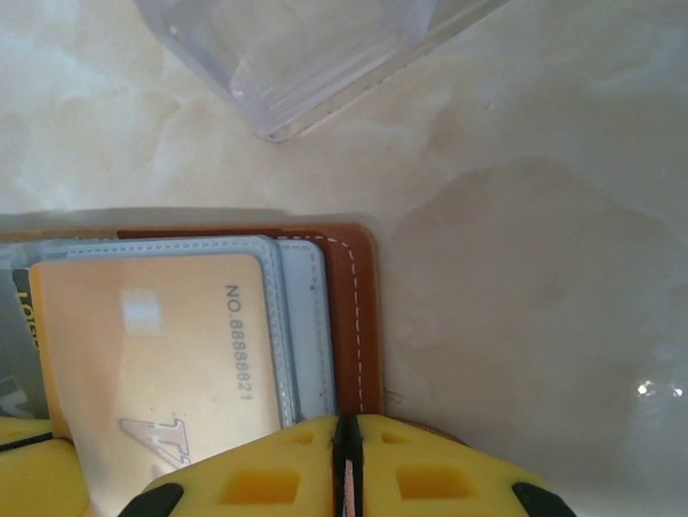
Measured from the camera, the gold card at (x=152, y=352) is 0.096 m away.
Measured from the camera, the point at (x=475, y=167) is 0.076 m away.
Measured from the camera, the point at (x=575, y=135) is 0.070 m away.
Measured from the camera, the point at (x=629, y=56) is 0.065 m away.
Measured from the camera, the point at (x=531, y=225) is 0.075 m away.
